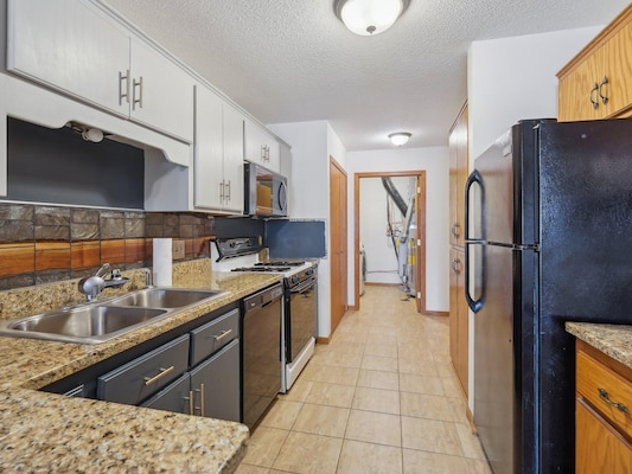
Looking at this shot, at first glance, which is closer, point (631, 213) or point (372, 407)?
point (631, 213)

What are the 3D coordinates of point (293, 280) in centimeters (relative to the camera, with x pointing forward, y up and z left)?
(259, -34, 18)

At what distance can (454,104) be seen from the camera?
10.4 feet

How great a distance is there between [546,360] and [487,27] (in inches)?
71.8

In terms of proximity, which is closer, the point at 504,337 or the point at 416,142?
the point at 504,337

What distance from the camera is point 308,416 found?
2.16 m

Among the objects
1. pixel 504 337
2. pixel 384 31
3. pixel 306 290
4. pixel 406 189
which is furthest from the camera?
pixel 406 189

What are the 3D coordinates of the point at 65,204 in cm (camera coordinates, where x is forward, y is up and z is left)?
(150, 15, 116)

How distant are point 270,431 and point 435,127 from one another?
11.4 feet

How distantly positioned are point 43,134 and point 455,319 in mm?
2904

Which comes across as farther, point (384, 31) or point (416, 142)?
point (416, 142)

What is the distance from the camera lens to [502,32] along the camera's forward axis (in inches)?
78.4

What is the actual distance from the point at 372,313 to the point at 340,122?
2.67 m

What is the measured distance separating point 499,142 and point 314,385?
6.88ft

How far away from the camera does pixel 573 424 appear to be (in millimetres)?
1207

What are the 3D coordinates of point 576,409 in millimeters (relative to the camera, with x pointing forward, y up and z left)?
(1168, -598, -903)

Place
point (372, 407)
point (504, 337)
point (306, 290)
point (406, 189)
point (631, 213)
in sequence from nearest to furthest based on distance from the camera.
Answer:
point (631, 213) → point (504, 337) → point (372, 407) → point (306, 290) → point (406, 189)

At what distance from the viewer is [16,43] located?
3.26 feet

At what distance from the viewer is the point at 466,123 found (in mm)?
2323

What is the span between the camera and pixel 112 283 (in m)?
1.59

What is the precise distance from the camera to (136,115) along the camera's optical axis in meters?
1.47

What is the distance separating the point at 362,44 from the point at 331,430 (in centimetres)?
241

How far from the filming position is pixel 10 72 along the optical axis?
100 centimetres
